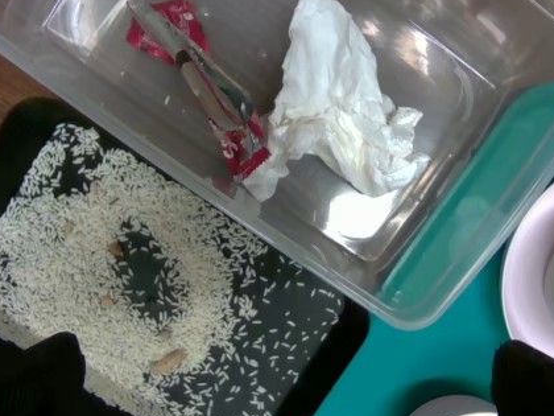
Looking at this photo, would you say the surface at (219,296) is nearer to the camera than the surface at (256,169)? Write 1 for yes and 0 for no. 0
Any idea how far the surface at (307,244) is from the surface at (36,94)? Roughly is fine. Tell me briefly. My estimate is 0.22 metres.
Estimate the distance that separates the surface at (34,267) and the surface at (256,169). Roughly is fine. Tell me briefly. Roughly 0.18 metres in a straight line.
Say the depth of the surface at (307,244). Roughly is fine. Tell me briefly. Roughly 0.29 metres from the viewpoint.
